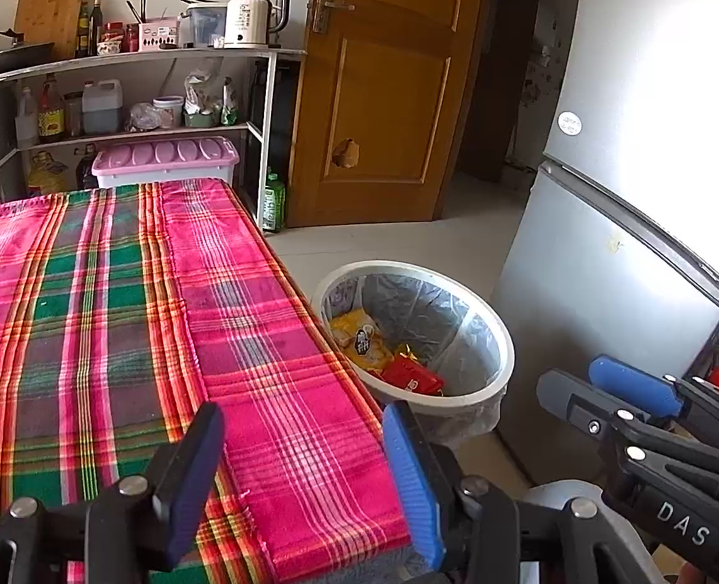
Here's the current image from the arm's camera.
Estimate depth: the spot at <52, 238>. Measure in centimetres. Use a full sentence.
In camera coordinates, the spot at <52, 238> has a depth of 36.0 cm.
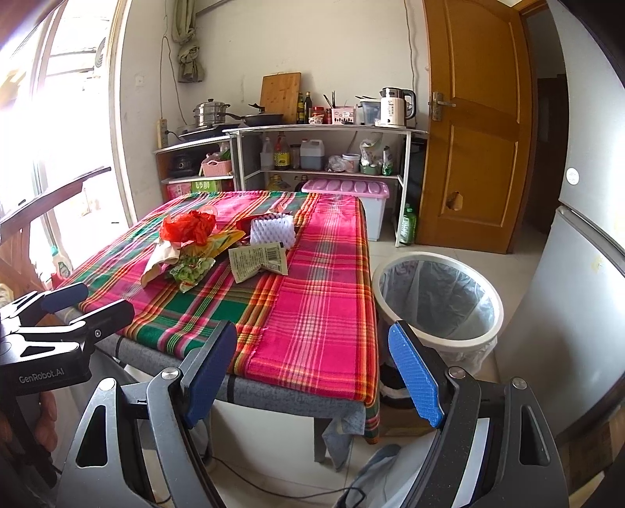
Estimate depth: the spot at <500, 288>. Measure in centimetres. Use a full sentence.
In camera coordinates, the spot at <500, 288> has a depth of 106.3 cm.
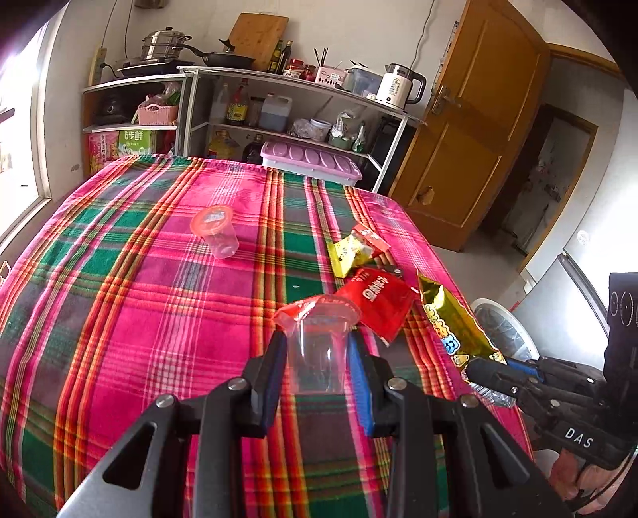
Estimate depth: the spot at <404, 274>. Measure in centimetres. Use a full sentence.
In camera coordinates, the spot at <404, 274> has a depth of 29.6 cm.
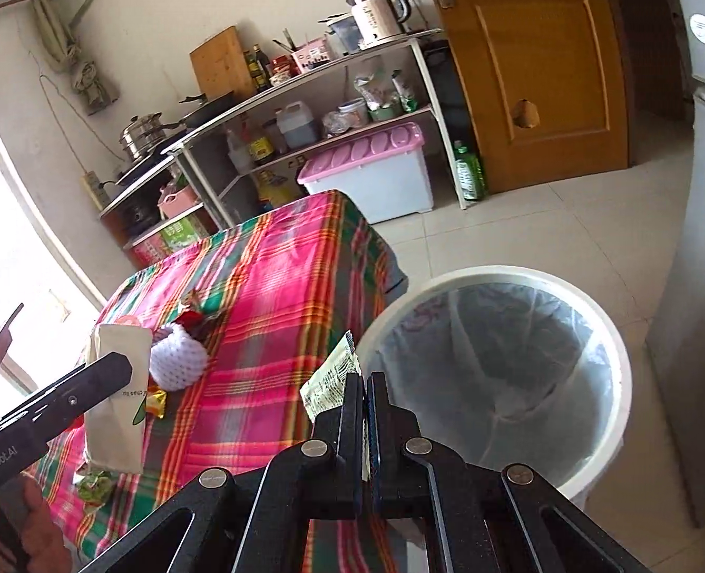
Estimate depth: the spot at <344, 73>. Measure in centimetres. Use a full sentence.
In camera coordinates, the spot at <344, 73> has a depth of 132.0 cm.
